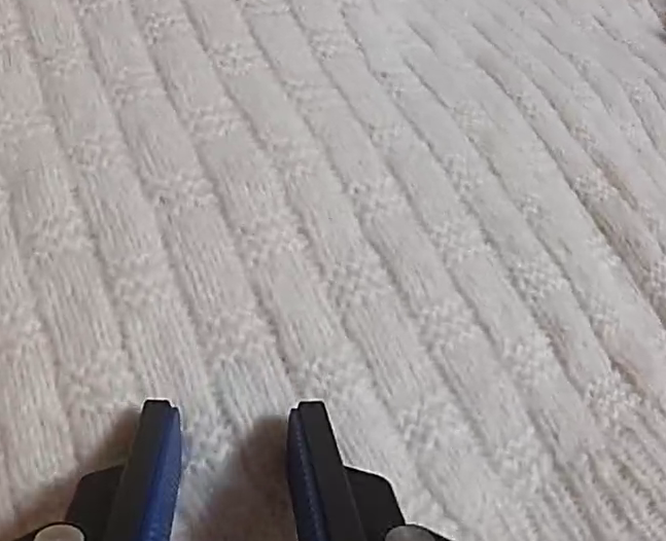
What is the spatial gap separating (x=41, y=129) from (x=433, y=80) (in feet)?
0.40

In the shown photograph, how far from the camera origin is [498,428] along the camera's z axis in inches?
5.56

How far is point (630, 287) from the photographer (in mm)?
177

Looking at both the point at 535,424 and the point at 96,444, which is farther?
the point at 535,424

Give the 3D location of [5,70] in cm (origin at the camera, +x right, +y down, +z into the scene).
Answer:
(-8.6, -5.4, 14.6)

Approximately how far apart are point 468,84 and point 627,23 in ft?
0.45

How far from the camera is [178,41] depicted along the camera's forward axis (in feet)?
0.55

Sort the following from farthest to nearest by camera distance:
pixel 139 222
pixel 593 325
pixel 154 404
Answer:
pixel 593 325
pixel 139 222
pixel 154 404

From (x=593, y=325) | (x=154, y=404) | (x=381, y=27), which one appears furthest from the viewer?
(x=381, y=27)

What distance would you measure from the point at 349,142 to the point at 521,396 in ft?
0.26

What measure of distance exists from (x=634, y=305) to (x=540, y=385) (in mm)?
47

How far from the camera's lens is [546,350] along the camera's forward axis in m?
0.16

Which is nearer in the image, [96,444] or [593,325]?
[96,444]

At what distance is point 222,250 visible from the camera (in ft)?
0.47

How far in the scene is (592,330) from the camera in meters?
0.16

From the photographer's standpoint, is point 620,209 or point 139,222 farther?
point 620,209

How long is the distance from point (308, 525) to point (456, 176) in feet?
0.38

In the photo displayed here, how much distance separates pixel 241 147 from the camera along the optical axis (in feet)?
0.51

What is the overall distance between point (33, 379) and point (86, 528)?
0.05 m

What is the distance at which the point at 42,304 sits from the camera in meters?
0.12

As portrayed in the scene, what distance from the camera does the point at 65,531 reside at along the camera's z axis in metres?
0.07

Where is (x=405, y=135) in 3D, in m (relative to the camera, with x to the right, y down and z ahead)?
(0.021, -0.039, 0.179)

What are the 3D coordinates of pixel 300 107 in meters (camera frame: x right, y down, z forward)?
(-0.009, -0.045, 0.171)
